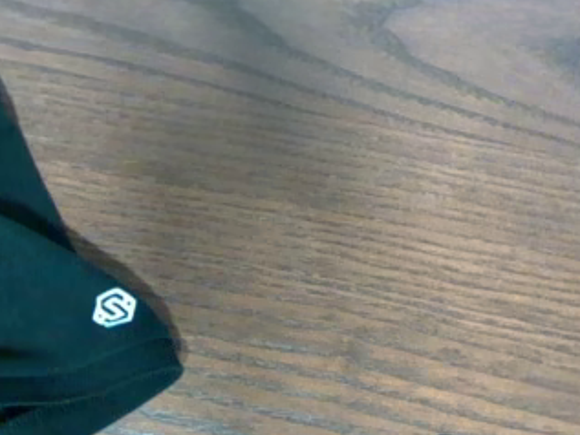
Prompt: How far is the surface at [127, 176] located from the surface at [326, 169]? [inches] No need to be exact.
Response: 4

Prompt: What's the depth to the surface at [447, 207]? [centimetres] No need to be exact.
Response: 31

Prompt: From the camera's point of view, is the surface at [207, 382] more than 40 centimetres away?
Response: no

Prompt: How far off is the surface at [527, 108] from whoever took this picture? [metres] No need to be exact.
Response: 0.34

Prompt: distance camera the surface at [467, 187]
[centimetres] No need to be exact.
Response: 32

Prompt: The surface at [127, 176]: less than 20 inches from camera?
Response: yes

